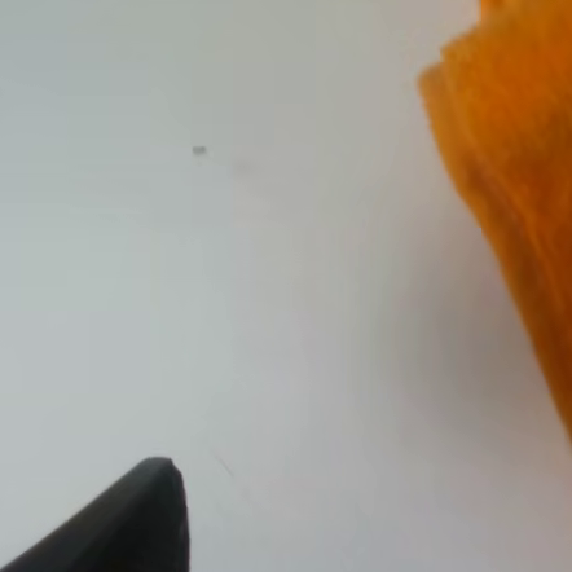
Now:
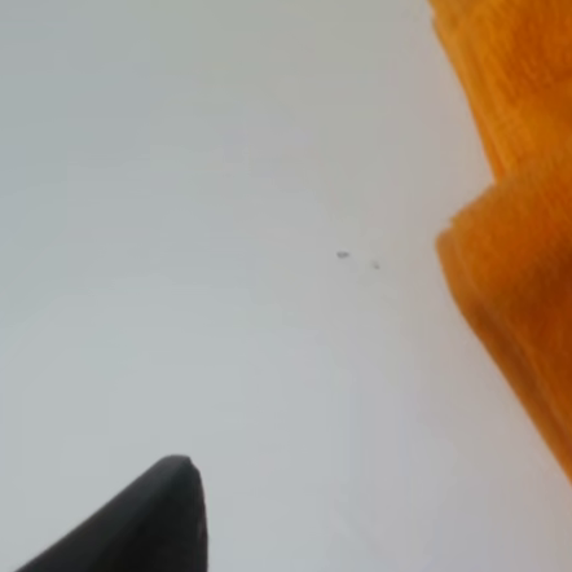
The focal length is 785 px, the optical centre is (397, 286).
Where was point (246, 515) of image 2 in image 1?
[119, 442]
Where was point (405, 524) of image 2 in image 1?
[302, 458]
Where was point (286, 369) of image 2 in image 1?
[169, 277]
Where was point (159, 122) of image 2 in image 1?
out of view
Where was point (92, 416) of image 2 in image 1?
out of view
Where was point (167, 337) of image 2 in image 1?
[25, 232]
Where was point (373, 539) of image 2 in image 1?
[264, 472]
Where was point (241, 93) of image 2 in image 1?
out of view
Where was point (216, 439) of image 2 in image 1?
[84, 355]
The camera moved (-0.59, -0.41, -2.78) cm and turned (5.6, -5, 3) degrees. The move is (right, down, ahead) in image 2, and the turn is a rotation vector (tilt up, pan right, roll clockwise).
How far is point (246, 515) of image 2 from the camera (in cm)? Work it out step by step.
Match in image 1: (119, 442)
Lens distortion: small
With the camera's turn undone = (119, 442) rotated by (-5.6, 5, -3) degrees = (198, 531)
Parallax in x = 198 - 246 = -48 px
Pixels from centre = 198 - 397 = -199 px
Depth = (focal length · move right - pixels from centre · move ahead) / parallax = (785 · (-0.59) - (-199) · (-2.78)) / (-48) = (-463.15 - 553.22) / (-48) = -1016.37 / (-48) = 21.2 cm
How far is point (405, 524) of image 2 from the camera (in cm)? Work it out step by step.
Match in image 1: (302, 458)
Lens distortion: small
With the camera's turn undone = (302, 458) rotated by (-5.6, 5, -3) degrees = (381, 542)
Parallax in x = 381 - 405 = -24 px
Pixels from centre = 381 - 397 = -16 px
Depth = (focal length · move right - pixels from centre · move ahead) / parallax = (785 · (-0.59) - (-16) · (-2.78)) / (-24) = (-463.15 - 44.48) / (-24) = -507.63 / (-24) = 21.2 cm
